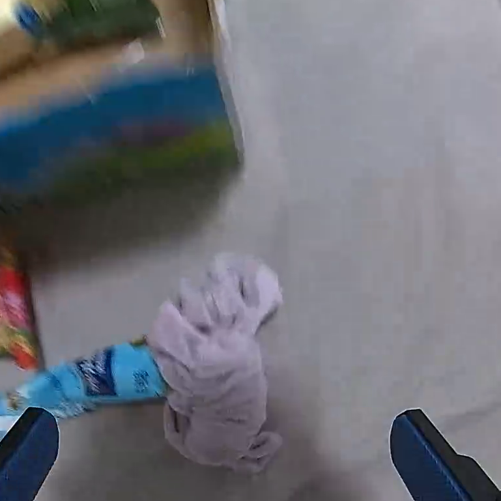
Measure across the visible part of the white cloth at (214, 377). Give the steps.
True size ≈ 9.8 cm
Opposite edges: (214, 259), (215, 465)
Size in pixels = √((215 − 214)² + (465 − 259)²) = 206 px
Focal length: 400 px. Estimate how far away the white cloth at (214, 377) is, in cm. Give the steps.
Distance from the camera = focal length × true size / size in pixels = 400 × 9.8 / 206 = 19.0 cm
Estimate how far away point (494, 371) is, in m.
0.173
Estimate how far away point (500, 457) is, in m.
0.171
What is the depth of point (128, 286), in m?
0.196
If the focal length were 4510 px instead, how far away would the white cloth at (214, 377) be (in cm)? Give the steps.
Distance from the camera = focal length × true size / size in pixels = 4510 × 9.8 / 206 = 214.6 cm
